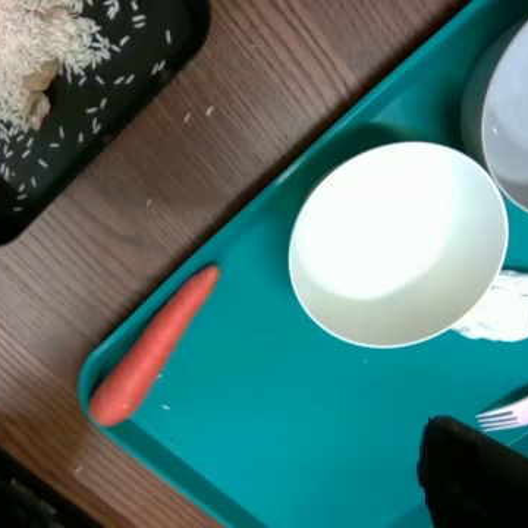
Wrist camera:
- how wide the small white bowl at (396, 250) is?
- 0.119 metres
